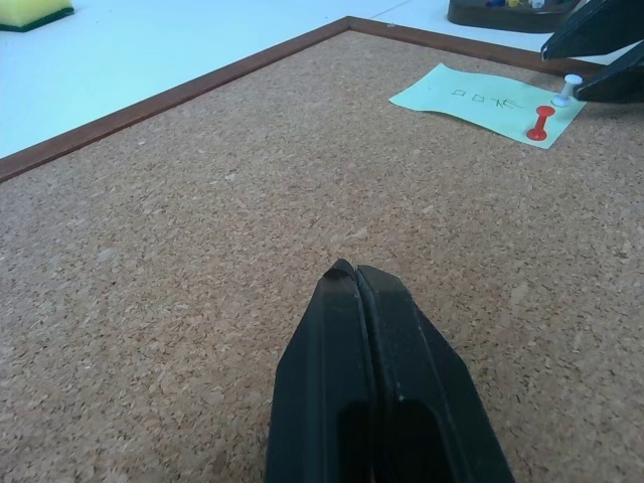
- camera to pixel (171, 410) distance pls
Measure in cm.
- 9.4 centimetres
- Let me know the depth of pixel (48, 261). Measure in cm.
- 13.3 centimetres
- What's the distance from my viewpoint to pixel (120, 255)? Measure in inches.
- 5.2 inches
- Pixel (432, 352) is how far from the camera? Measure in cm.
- 6.7 centimetres
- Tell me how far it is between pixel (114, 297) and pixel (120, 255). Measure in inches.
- 0.7 inches
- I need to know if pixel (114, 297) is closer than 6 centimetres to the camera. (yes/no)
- No
